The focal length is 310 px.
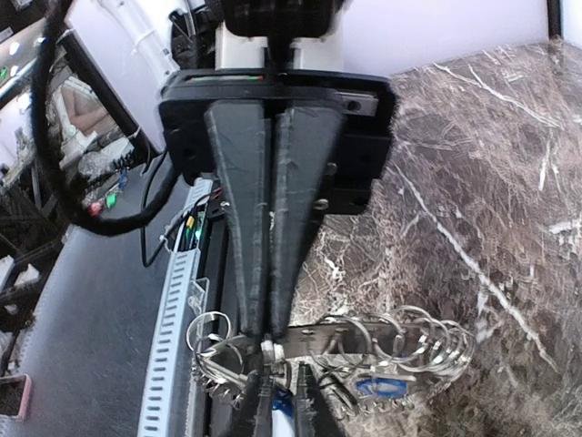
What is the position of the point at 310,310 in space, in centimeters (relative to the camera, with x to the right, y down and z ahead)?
(2.5, 8.2, 27.2)

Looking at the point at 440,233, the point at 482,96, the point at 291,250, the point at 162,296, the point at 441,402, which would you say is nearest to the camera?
the point at 291,250

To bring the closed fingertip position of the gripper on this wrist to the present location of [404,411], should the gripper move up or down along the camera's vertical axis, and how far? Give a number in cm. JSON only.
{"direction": "down", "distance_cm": 8.5}

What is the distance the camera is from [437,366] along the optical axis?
0.354ft

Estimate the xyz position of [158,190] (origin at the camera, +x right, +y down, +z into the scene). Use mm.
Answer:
(-220, -51, 524)

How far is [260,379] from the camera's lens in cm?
7.9

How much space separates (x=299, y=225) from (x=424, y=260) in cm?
21.0

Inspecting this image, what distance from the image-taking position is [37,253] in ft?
1.88

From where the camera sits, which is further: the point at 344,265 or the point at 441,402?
the point at 344,265

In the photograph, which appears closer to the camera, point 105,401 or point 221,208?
point 105,401

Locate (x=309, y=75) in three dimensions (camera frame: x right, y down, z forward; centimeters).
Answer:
(1.1, -5.7, 11.4)

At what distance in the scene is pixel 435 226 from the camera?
10.91 inches

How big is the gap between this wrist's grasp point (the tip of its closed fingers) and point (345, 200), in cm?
8.8

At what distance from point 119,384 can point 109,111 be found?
55.3 cm

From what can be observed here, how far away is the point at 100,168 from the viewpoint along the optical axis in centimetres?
76.7

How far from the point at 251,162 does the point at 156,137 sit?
2.131 feet

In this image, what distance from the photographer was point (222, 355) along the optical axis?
4.45 inches

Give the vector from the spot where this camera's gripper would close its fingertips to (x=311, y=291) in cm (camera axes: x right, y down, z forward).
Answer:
(2.7, 1.6, 19.2)

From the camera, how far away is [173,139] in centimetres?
12.4

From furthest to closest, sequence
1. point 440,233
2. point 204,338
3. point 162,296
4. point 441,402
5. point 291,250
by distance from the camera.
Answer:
point 162,296
point 204,338
point 440,233
point 441,402
point 291,250

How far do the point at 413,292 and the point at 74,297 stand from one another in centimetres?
50.5

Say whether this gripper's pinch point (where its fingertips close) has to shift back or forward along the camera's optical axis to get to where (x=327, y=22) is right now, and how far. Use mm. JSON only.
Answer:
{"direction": "back", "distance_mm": 19}

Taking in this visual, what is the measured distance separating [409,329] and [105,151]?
917mm

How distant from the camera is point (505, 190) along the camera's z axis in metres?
0.27

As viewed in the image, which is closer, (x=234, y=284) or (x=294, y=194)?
(x=294, y=194)

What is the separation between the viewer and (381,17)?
487mm

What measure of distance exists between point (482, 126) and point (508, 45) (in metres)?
0.33
